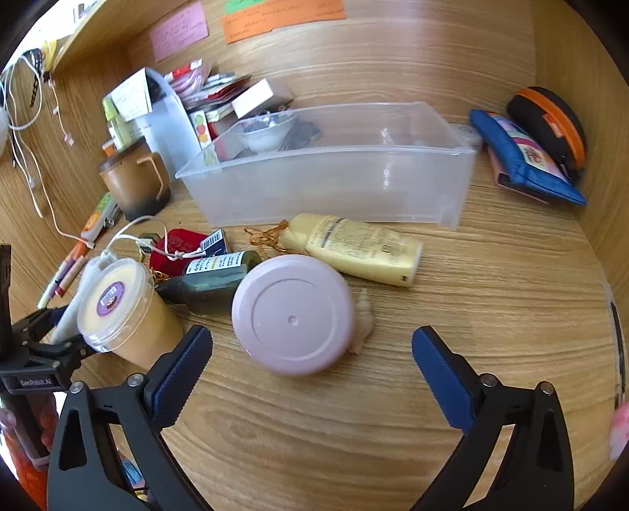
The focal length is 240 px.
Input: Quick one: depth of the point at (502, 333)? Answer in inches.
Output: around 4.7 inches
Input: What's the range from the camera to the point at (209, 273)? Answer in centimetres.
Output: around 14.5 centimetres
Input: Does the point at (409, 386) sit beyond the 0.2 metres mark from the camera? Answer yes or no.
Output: no
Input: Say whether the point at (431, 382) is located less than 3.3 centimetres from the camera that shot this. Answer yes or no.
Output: no
